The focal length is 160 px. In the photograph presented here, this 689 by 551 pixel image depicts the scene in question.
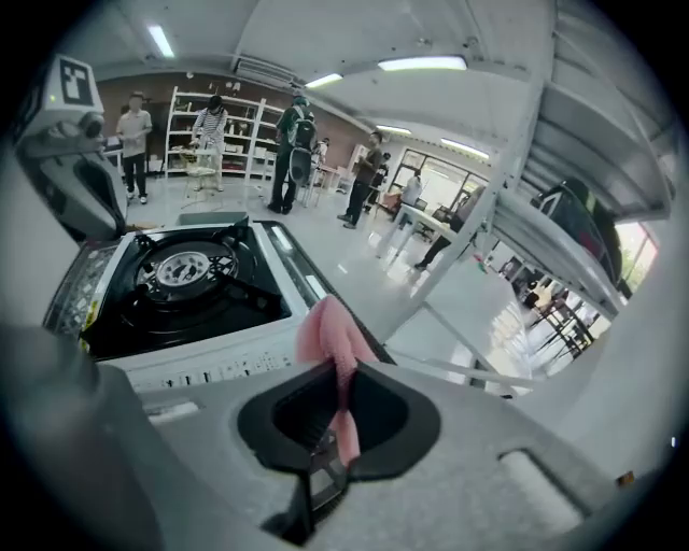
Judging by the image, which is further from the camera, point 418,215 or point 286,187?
point 286,187

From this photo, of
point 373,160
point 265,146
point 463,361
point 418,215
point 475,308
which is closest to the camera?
point 475,308

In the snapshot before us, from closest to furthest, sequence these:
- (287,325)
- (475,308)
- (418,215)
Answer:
(287,325), (475,308), (418,215)

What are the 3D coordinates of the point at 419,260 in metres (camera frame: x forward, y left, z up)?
(2.641, -1.254, 0.280)

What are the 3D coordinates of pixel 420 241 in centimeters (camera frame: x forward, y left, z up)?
(370.0, -180.3, 86.9)

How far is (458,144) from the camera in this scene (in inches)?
105.30

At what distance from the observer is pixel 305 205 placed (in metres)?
2.818

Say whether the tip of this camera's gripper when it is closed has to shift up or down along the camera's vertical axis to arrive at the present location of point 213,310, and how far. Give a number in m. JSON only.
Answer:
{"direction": "up", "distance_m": 0.020}

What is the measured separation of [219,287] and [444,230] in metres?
1.823

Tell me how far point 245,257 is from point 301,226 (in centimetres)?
209.1

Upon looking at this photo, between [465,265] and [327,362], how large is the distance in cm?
147.7

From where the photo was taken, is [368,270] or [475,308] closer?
[475,308]

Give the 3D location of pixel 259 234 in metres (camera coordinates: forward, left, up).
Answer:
(0.264, 0.154, 0.077)

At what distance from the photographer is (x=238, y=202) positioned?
208.6 cm

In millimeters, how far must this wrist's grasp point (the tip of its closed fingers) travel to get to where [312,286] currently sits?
226

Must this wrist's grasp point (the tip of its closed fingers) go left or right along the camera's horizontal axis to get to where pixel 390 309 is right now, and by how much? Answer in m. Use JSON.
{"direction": "right", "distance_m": 0.400}

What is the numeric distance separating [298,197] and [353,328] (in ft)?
11.761

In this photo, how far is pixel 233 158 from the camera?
2934 mm

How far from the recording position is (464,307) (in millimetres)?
596

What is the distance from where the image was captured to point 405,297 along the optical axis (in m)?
1.641

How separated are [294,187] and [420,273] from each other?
2231mm

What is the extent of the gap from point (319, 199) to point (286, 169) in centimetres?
166.0

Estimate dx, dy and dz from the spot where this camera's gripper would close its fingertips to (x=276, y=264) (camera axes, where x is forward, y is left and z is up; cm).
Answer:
(11.3, 9.3, 7.2)

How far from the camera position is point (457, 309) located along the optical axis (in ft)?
1.831

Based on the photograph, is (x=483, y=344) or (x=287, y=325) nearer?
(x=287, y=325)

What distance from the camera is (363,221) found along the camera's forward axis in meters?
3.322

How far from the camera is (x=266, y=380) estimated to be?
6.6cm
